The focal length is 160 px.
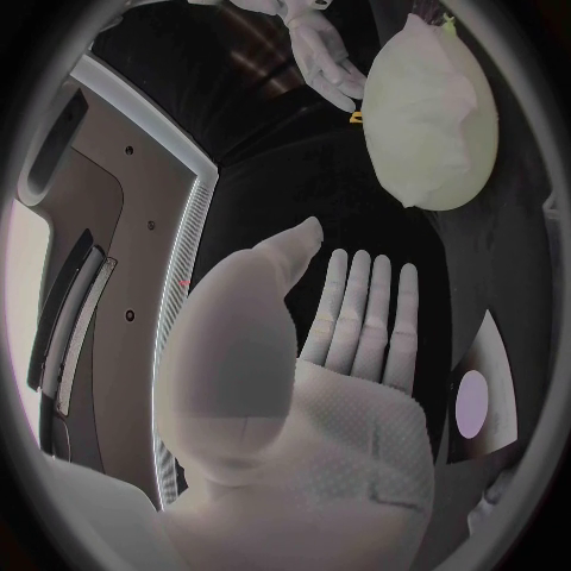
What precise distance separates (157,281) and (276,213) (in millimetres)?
980

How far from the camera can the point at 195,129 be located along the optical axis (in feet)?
2.878

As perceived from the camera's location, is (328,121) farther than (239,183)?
No

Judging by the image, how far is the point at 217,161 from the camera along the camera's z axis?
3.768 ft

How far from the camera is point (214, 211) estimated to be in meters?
1.149

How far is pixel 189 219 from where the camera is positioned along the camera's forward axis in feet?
3.650

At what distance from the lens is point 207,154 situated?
1071 millimetres

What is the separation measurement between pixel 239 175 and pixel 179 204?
50.8 cm

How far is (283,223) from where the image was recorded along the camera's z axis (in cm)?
73.1

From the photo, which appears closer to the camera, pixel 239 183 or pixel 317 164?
pixel 317 164

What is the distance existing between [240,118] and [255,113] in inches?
4.30

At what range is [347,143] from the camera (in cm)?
60.5

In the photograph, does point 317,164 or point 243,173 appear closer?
point 317,164

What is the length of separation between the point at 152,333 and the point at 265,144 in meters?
1.385

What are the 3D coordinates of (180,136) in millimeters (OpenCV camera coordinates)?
(-808, -899, 847)

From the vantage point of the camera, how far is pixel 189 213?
1098 mm

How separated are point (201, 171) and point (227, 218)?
1.575 ft

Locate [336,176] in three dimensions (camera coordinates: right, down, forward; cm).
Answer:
(20.4, -37.2, 60.8)

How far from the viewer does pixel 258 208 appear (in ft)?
2.806

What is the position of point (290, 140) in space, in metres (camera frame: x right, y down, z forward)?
(0.016, -0.676, 0.794)

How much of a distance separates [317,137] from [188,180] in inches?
39.02
